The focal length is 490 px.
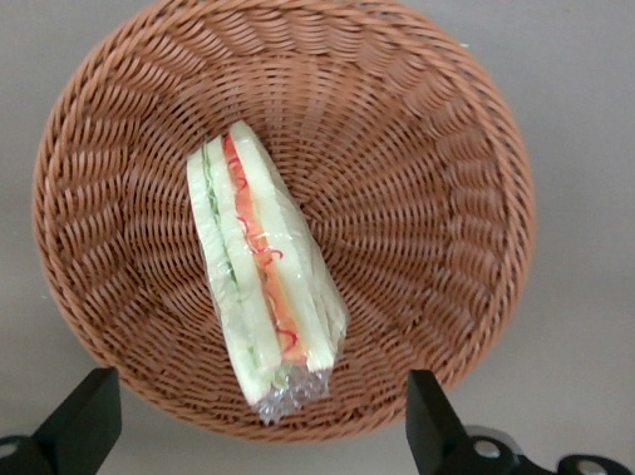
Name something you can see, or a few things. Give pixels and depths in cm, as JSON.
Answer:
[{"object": "sandwich", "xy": [260, 277], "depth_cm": 24.5}]

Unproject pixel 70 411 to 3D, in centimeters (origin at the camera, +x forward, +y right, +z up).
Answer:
(12.0, -6.1, -4.3)

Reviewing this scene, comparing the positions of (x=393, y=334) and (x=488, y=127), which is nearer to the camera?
(x=488, y=127)

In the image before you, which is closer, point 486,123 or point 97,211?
point 486,123

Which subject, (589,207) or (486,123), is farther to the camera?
(589,207)

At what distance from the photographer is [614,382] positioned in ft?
1.267

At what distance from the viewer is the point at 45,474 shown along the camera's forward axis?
9.7 cm

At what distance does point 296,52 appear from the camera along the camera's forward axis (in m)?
0.285

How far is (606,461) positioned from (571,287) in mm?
286

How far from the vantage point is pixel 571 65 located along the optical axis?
11.83 inches

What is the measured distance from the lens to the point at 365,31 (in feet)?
0.813

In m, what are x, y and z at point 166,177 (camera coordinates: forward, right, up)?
(0.310, -0.098, 0.039)

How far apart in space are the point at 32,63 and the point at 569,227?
0.372 meters

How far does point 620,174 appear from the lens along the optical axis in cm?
32.6

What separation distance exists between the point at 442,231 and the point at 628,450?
262mm

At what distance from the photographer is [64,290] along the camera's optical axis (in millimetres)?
296

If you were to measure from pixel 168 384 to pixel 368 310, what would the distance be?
147 millimetres

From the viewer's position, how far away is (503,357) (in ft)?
1.239
